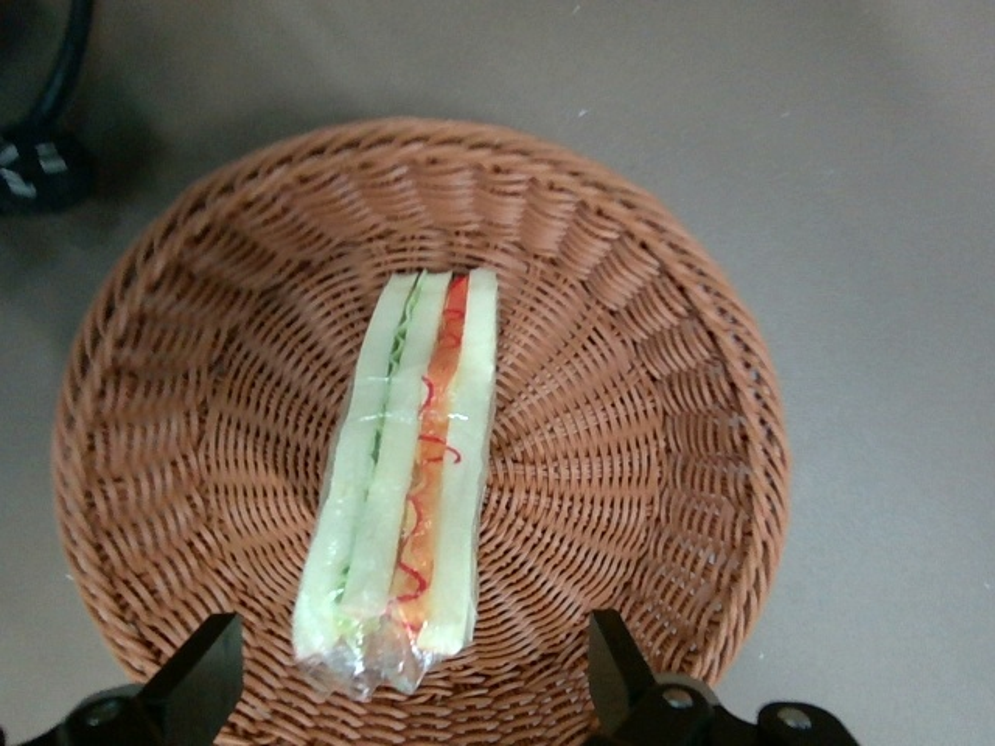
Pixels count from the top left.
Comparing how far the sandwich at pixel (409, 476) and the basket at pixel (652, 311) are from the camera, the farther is the basket.
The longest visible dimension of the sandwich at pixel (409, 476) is sixteen centimetres.
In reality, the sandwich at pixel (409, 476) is six centimetres wide.
